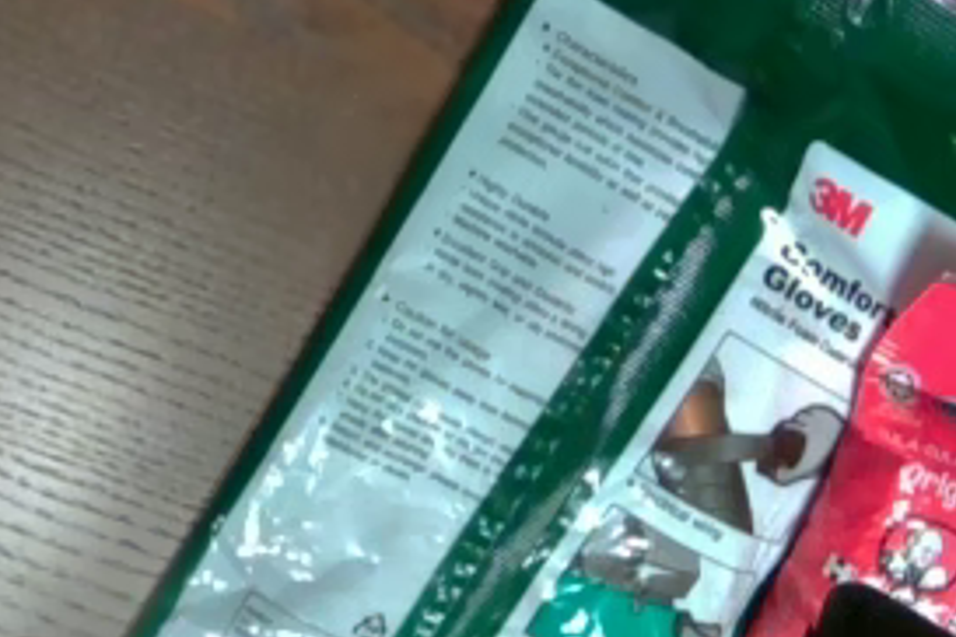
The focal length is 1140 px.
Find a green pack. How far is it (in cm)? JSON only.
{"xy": [751, 138], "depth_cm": 25.4}
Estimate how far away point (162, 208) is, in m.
0.26
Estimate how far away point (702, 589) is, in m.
0.27
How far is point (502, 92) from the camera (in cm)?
25.1
